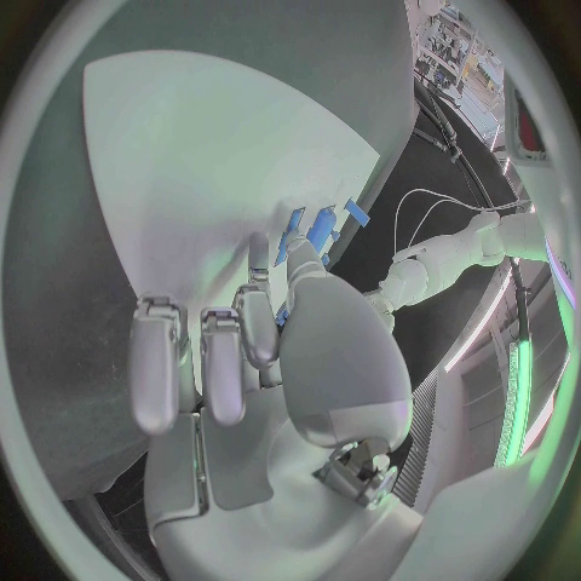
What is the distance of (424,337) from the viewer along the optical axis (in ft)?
2.575

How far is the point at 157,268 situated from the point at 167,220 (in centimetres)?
2.2

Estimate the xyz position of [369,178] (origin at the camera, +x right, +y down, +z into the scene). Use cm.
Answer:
(18.8, -19.8, 30.4)

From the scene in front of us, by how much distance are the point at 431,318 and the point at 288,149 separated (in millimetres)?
1111

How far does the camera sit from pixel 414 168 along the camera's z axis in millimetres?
477

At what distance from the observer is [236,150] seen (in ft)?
0.219

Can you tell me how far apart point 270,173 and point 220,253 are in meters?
0.053

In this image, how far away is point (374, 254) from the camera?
711mm

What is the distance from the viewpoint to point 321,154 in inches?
4.68

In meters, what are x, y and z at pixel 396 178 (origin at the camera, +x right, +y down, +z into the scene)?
(0.467, -0.375, 0.535)

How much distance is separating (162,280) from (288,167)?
0.321ft

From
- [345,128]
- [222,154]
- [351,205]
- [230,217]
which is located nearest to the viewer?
[222,154]

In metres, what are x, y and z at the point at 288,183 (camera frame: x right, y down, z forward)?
(0.003, -0.064, 0.113)

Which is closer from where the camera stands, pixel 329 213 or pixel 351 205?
pixel 329 213

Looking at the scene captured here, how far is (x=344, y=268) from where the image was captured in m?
0.836

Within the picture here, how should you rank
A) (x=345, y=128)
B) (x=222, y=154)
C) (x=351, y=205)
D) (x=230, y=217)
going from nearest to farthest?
(x=222, y=154), (x=230, y=217), (x=345, y=128), (x=351, y=205)

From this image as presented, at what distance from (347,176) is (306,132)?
0.416ft

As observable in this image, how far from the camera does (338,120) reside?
10.5cm

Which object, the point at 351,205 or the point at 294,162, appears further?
the point at 351,205

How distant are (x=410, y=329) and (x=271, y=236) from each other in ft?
3.499

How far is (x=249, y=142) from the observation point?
69 millimetres

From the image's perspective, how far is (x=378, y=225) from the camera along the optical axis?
2.141 feet

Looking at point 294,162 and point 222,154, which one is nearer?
point 222,154
